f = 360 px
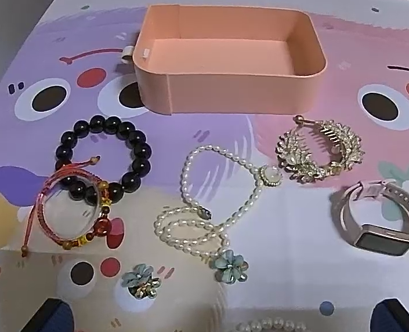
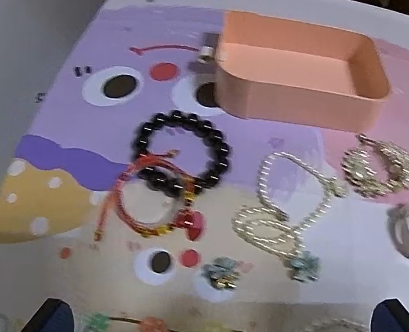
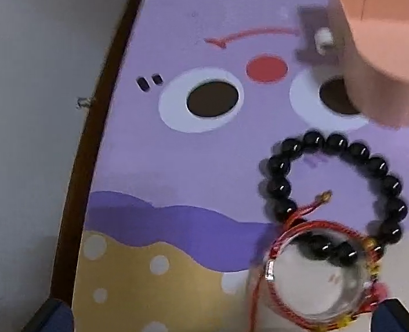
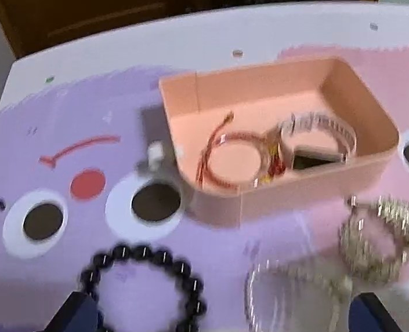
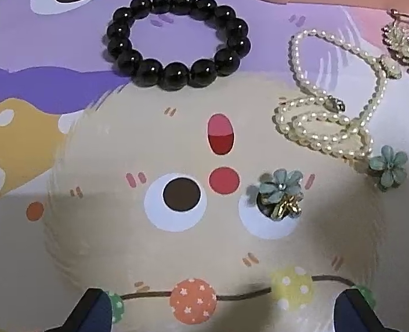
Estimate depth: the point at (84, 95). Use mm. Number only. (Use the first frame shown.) 352
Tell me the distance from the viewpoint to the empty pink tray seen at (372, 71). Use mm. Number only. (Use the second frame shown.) 370
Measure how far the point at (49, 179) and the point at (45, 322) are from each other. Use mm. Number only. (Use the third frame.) 925
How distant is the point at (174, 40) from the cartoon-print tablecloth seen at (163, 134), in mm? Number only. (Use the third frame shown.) 119
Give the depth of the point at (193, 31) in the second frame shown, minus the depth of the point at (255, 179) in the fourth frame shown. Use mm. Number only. 166
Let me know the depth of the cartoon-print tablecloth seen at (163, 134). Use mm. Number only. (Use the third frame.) 273
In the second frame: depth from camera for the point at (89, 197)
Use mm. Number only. 289
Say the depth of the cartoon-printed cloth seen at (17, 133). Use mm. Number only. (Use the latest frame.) 191
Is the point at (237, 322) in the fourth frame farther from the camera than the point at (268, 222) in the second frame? nope
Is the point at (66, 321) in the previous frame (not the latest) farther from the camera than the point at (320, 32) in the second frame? nope
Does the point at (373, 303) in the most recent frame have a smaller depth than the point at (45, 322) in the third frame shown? nope
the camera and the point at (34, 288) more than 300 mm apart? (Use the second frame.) nope
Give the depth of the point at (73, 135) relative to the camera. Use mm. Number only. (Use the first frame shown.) 305
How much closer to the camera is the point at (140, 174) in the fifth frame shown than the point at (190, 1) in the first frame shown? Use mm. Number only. 289
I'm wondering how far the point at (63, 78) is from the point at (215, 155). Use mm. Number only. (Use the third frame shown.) 919
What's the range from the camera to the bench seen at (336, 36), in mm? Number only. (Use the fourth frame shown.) 420
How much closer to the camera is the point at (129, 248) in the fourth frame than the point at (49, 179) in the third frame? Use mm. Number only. 678
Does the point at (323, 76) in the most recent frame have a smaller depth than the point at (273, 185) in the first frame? yep
